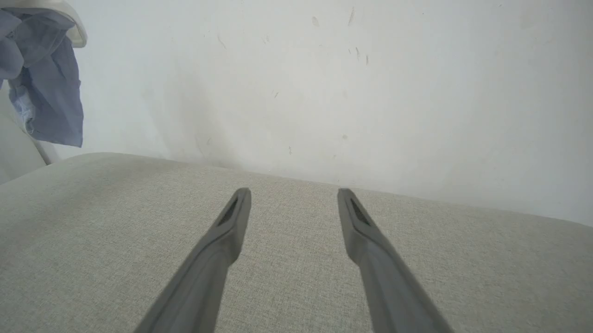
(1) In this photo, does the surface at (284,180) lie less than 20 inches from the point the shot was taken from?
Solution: Yep
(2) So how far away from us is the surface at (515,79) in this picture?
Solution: ~13.4 inches
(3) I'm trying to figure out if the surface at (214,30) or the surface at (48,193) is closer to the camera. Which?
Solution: The surface at (48,193)
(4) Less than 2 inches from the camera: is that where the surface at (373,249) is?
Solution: Nope
